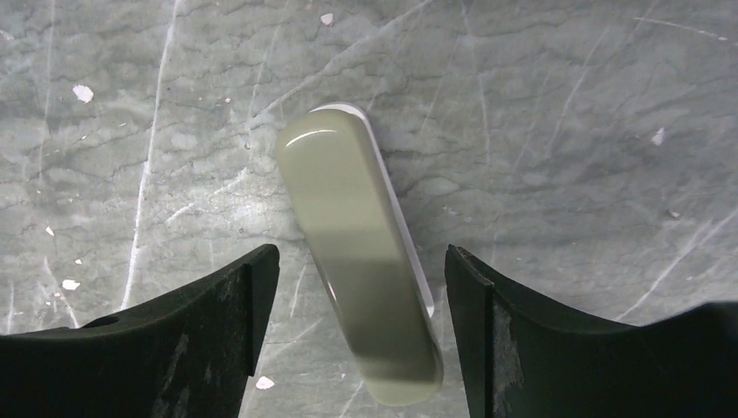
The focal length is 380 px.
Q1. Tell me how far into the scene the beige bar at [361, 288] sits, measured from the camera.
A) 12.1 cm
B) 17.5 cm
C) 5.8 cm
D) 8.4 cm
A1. A

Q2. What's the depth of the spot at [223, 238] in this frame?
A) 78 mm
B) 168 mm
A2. B

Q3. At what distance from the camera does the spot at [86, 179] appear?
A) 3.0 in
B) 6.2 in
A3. B

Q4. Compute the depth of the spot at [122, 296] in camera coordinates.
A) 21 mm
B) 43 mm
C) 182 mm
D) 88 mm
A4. C

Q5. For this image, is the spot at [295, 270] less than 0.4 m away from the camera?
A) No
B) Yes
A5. B

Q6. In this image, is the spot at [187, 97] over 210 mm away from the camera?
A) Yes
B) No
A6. B

